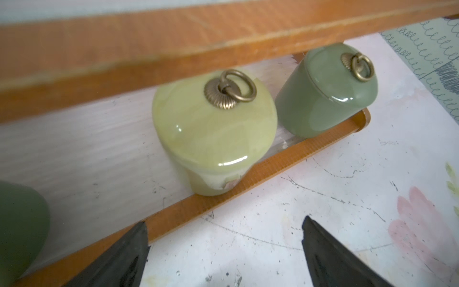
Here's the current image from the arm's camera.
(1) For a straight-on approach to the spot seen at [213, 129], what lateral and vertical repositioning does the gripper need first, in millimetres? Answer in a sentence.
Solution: For a straight-on approach to the spot seen at [213, 129], shift the end effector 7 millimetres left and 53 millimetres up.
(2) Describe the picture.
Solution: Glossy pale green containers, two with metal ring handles on top, sit by brown rails over a white surface with a faded pink floral pattern, with dark gripper fingers at the bottom edge.
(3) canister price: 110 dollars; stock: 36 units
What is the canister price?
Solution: The canister price is 110 dollars.
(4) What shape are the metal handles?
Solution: The metal handles are ring-shaped.
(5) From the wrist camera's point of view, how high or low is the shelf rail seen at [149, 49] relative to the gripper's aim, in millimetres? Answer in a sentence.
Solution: In the wrist camera image, the vertical offset of the shelf rail seen at [149, 49] from the gripper's pointing line is 89 millimetres up.
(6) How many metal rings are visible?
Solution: Two metal rings are visible.
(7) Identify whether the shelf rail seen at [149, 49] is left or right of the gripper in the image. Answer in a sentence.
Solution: From the hand's current position, the shelf rail seen at [149, 49] is to the left.
